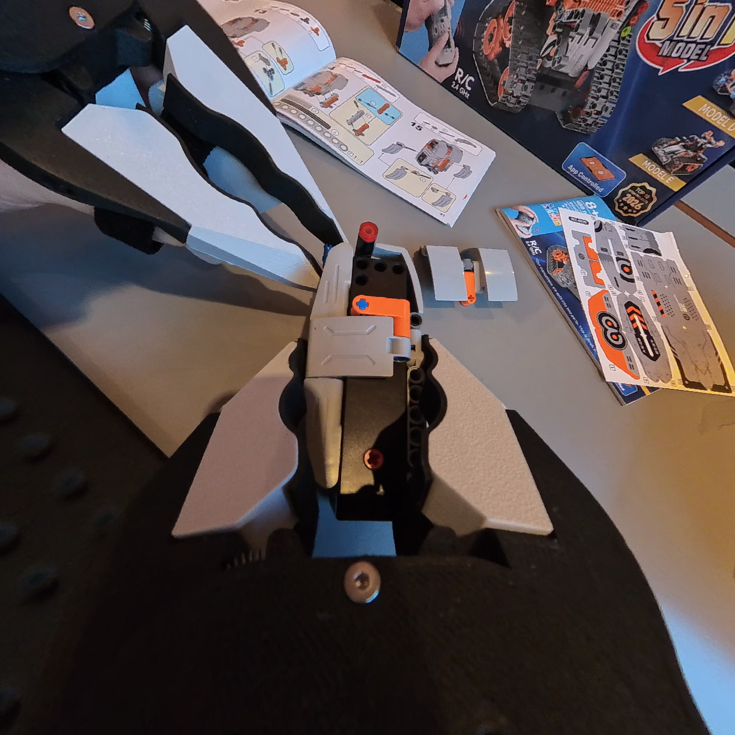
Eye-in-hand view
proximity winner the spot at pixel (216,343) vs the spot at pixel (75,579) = spot at pixel (75,579)
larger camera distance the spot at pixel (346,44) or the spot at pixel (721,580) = spot at pixel (346,44)
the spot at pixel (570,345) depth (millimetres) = 230
